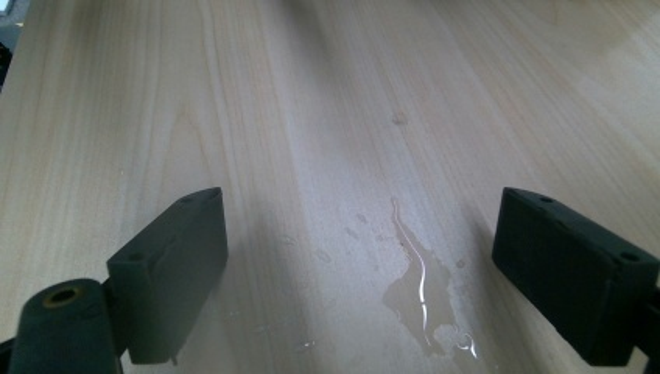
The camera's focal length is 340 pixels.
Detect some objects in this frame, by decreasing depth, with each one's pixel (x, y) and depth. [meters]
clear liquid spill: [419, 298]; 0.096 m
clear liquid spill: [231, 314]; 0.094 m
clear liquid spill: [265, 328]; 0.092 m
clear liquid spill: [304, 346]; 0.090 m

